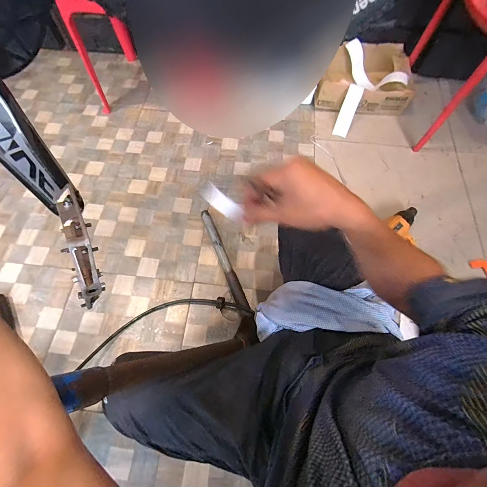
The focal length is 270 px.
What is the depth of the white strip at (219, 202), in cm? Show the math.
Edges: (202, 187), (242, 219)
Actual span ≈ 5.9 cm
Span in the image = √((242 - 202)² + (219 - 187)²) = 51 px
Depth = focal length · actual span / span in the image = 270 · 5.9 / 51 = 31.2 cm
